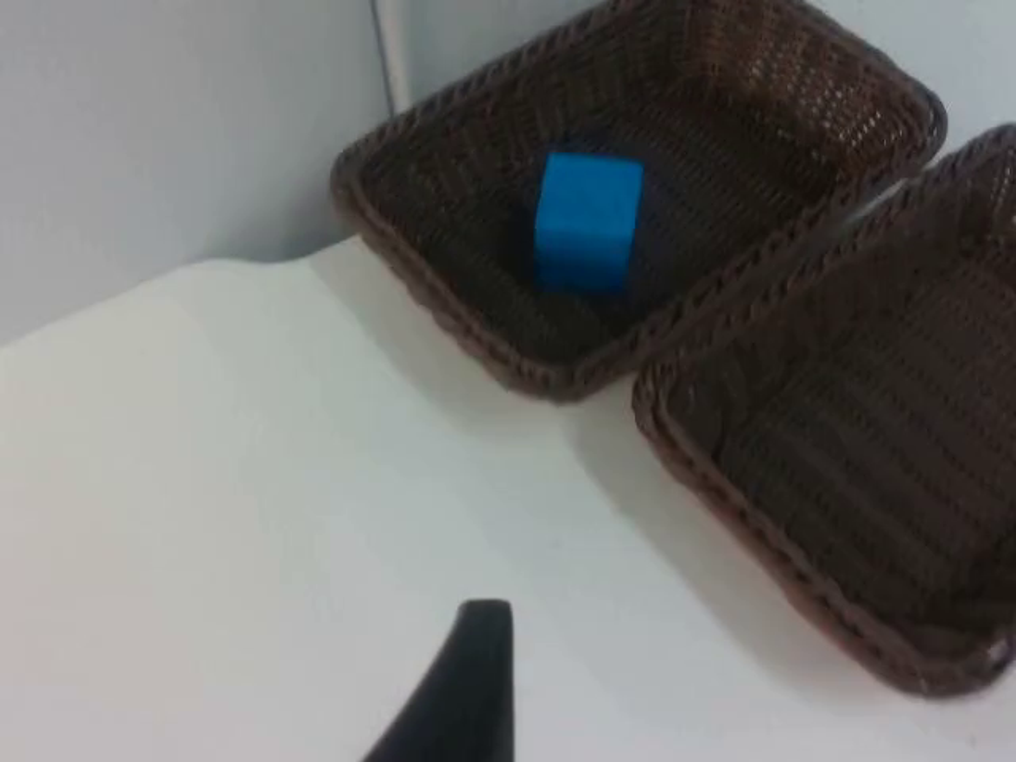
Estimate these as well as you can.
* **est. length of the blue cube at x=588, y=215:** 7.0 cm
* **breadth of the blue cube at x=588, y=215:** 4.8 cm
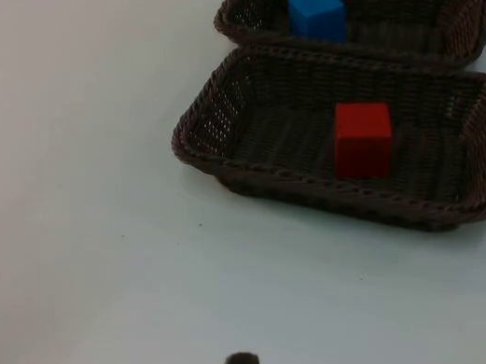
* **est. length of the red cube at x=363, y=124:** 6.9 cm
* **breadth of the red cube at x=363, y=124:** 4.9 cm
